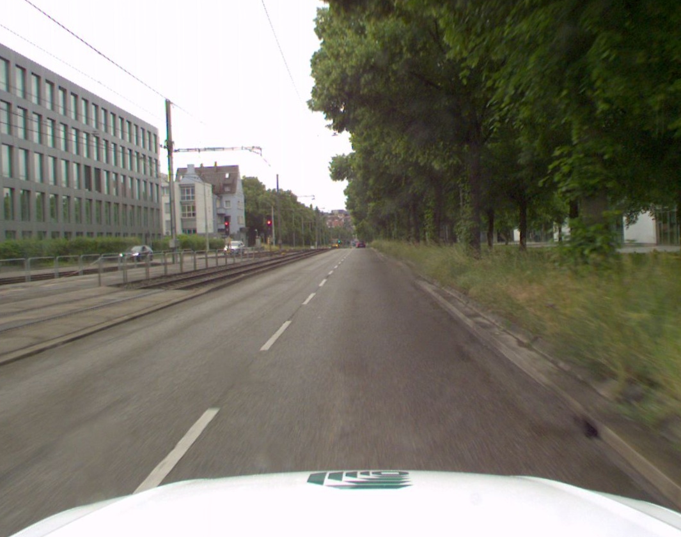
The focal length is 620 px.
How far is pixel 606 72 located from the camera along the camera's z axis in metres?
7.25

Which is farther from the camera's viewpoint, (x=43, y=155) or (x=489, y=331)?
(x=43, y=155)

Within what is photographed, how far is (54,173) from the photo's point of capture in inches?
2319

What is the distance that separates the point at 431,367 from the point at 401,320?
4039 mm

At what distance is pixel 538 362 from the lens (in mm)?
6615

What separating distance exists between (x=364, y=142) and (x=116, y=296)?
659 inches

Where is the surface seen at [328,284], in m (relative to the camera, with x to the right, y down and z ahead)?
(-0.38, 0.50, 20.98)

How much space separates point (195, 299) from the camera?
16.4 m

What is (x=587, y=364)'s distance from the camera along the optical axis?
5.88 meters

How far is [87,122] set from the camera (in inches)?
2608

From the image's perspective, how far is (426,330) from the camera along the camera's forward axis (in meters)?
9.83

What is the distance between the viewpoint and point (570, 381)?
19.0 ft

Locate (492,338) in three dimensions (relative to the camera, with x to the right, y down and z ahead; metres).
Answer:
(2.09, 0.94, 8.57)

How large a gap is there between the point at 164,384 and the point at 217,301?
943cm

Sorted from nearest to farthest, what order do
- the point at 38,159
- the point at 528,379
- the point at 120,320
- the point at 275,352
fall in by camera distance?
the point at 528,379, the point at 275,352, the point at 120,320, the point at 38,159

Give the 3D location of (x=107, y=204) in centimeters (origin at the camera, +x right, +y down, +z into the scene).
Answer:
(-2663, -731, 7101)

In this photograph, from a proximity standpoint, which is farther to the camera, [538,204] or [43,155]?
[43,155]

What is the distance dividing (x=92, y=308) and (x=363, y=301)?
19.7 feet

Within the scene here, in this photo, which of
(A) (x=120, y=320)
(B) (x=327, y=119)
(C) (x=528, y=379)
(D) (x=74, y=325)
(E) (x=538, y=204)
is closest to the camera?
(C) (x=528, y=379)

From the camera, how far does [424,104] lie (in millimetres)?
18914

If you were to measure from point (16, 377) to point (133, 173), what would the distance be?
76483 millimetres

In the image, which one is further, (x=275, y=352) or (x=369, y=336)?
(x=369, y=336)

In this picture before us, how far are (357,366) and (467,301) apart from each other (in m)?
5.71
